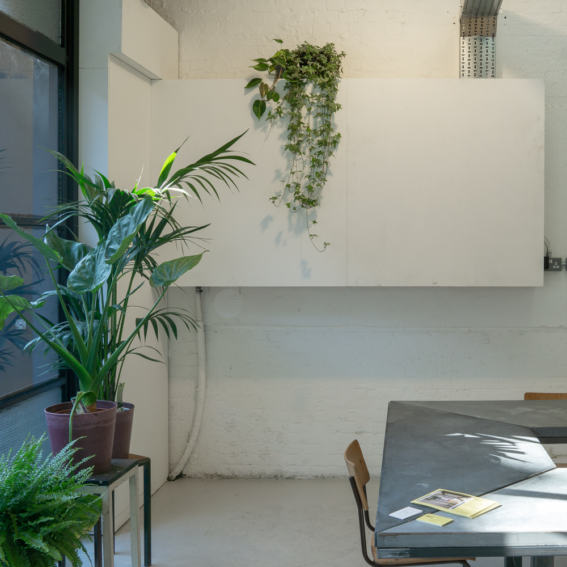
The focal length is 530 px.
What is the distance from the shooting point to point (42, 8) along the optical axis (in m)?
2.81

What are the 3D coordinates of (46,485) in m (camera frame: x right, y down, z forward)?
(-0.78, 0.66, 1.73)

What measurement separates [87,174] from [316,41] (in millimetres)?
2075

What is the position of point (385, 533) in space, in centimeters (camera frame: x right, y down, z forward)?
(29, 72, 151)

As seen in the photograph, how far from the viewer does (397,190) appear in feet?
11.7

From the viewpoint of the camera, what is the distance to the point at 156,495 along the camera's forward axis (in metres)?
3.73

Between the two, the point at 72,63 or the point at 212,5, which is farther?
the point at 212,5

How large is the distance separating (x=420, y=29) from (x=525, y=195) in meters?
1.52

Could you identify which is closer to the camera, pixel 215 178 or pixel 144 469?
pixel 144 469

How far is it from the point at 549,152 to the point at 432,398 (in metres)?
2.07

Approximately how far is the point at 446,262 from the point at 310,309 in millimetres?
1093

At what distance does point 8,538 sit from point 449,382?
128 inches

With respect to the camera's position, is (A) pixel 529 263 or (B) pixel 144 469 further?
(A) pixel 529 263

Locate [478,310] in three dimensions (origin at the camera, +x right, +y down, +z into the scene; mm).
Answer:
(1504, 207, 4047)

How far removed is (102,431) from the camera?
7.36 ft

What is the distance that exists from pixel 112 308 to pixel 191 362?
189cm

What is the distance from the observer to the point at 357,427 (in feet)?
13.4

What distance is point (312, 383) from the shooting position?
409 cm

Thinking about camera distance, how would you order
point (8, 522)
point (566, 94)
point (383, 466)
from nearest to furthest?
point (8, 522), point (383, 466), point (566, 94)

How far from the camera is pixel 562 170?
398 centimetres

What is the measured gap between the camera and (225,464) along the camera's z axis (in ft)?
13.4

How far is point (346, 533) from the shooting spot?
10.3ft

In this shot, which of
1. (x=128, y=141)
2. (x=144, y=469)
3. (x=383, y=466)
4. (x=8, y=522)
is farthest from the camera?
(x=128, y=141)
